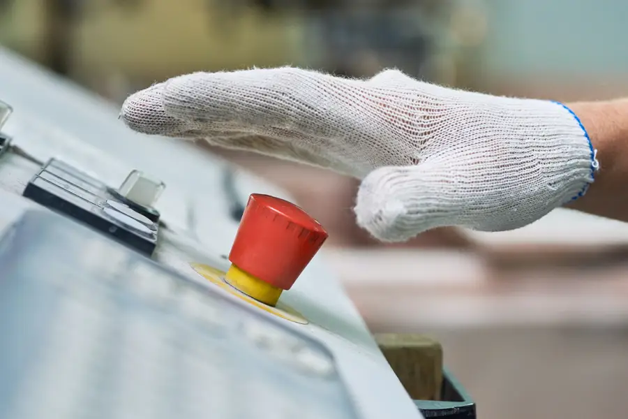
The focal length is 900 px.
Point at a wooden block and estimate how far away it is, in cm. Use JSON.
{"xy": [414, 363], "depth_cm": 49.6}
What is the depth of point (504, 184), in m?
0.46
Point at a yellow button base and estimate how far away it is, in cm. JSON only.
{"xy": [252, 286], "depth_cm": 41.0}
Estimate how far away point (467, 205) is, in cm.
43.9
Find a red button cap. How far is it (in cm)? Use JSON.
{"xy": [275, 240], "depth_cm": 40.5}
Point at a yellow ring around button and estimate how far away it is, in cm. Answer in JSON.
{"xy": [232, 290], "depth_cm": 40.2}
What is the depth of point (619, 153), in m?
0.56
